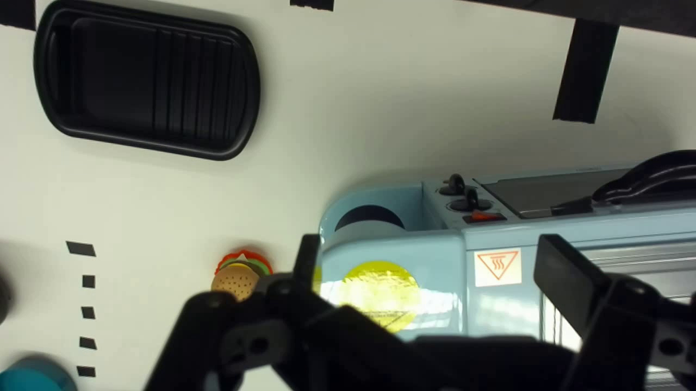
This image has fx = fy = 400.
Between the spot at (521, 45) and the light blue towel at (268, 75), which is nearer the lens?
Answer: Light blue towel not found.
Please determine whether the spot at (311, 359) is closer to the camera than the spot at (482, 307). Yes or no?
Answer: Yes.
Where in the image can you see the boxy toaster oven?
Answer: (499, 304)
